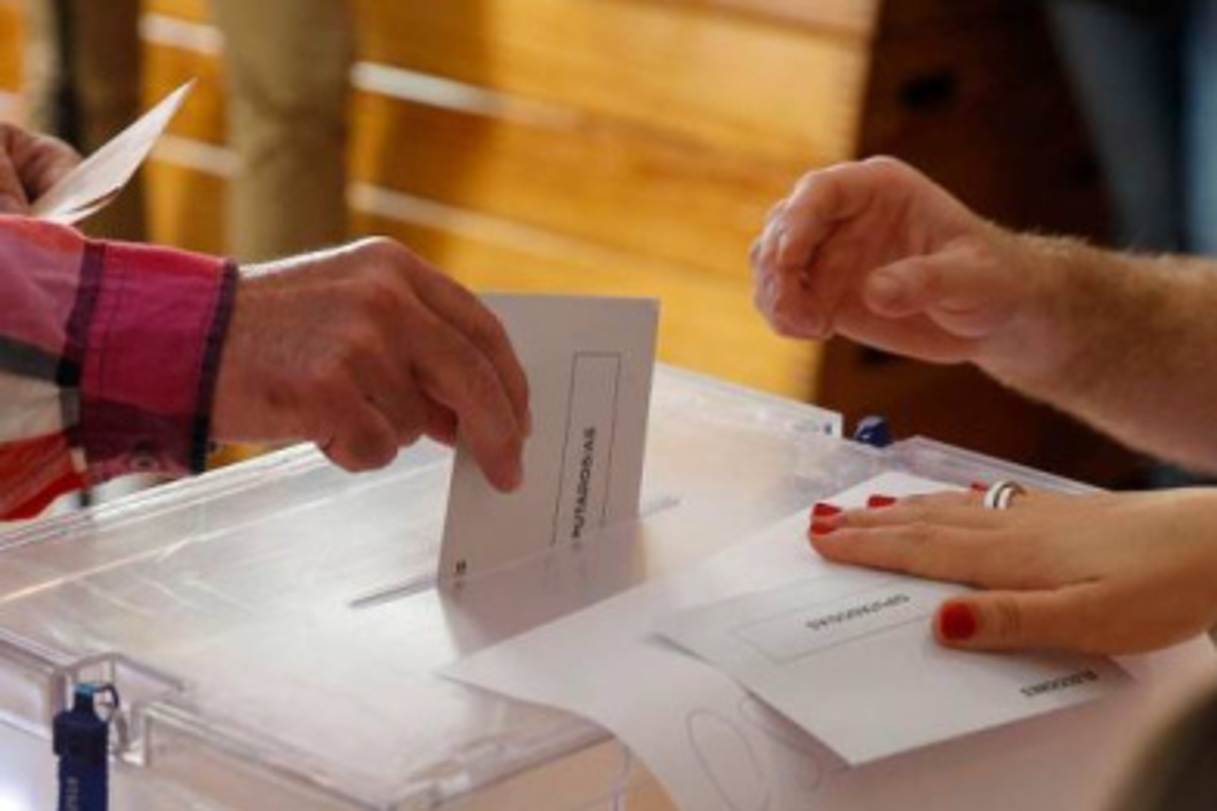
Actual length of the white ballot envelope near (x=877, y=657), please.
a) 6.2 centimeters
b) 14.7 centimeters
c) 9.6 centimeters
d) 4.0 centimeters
b)
